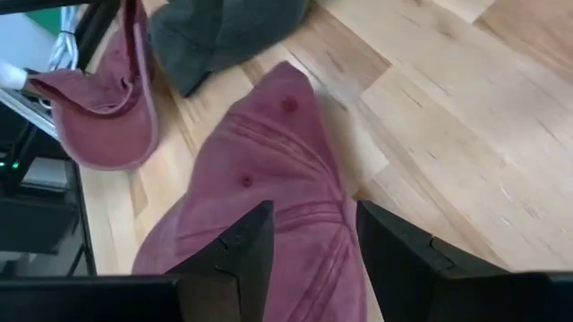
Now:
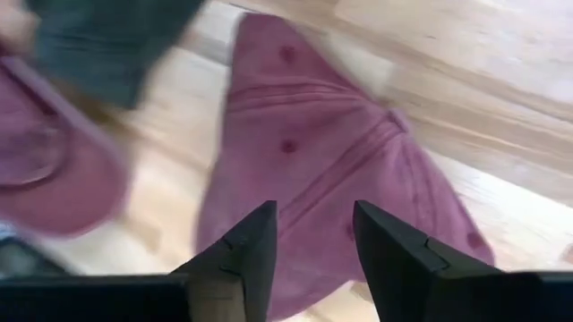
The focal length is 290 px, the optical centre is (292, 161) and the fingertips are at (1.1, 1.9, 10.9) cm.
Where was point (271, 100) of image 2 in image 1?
[247, 133]
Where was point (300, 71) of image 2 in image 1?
[289, 123]
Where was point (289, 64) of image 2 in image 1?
[285, 114]
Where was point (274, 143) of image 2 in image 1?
[234, 170]
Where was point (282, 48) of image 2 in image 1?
[287, 99]
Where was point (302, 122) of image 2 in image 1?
[260, 163]
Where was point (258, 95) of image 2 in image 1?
[240, 123]
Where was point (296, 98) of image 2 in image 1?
[267, 142]
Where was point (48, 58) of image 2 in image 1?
[153, 36]
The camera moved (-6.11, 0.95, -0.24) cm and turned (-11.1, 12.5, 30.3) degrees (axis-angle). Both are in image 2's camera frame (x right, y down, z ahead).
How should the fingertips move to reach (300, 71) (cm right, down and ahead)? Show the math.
Same point in image 1: (289, 123)
Lens distortion: small
With the camera's turn undone = (289, 123) rotated by (11.1, -12.5, -30.3) degrees = (190, 88)
Parallax in x = 190 - 300 = -110 px
Pixels from centre = 190 - 292 = -102 px
Depth = (focal length × move right - pixels from centre × move ahead) / parallax = (290 × (-6.11) - (-102) × (-0.24)) / (-110) = (-1771.9 - 24.48) / (-110) = -1796.38 / (-110) = 16.3 cm
Right of the camera = (x - centre x) × depth / focal length = (300 - 292) × 16.3 / 290 = 0.4 cm
Down from the camera = (y - centre y) × depth / focal length = (71 - 161) × 16.3 / 290 = -5.1 cm
Offset = (right, down, depth) - fingertips = (0.4, -5.1, 16.3) - (1.1, 1.9, 10.9) = (-0.7, -7.0, 5.4) cm
Between the fingers? no
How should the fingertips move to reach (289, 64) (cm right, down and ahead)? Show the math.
Same point in image 1: (285, 114)
Lens distortion: small
With the camera's turn undone = (285, 114) rotated by (11.1, -12.5, -30.3) degrees = (180, 82)
Parallax in x = 180 - 289 = -109 px
Pixels from centre = 180 - 292 = -112 px
Depth = (focal length × move right - pixels from centre × move ahead) / parallax = (290 × (-6.11) - (-112) × (-0.24)) / (-109) = (-1771.9 - 26.88) / (-109) = -1798.78 / (-109) = 16.5 cm
Right of the camera = (x - centre x) × depth / focal length = (289 - 292) × 16.5 / 290 = -0.2 cm
Down from the camera = (y - centre y) × depth / focal length = (64 - 161) × 16.5 / 290 = -5.5 cm
Offset = (right, down, depth) - fingertips = (-0.2, -5.5, 16.5) - (1.1, 1.9, 10.9) = (-1.3, -7.4, 5.6) cm
Between the fingers? no
